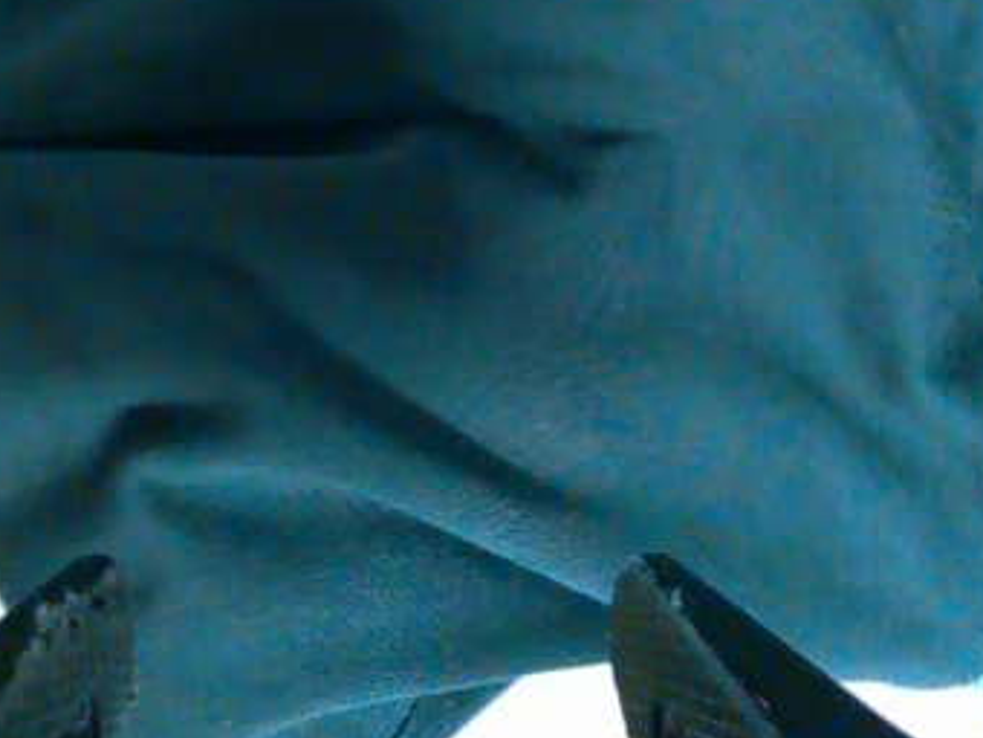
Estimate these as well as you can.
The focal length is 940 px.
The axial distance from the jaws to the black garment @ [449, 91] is 4 inches.
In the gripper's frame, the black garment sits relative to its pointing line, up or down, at 1 inch up.
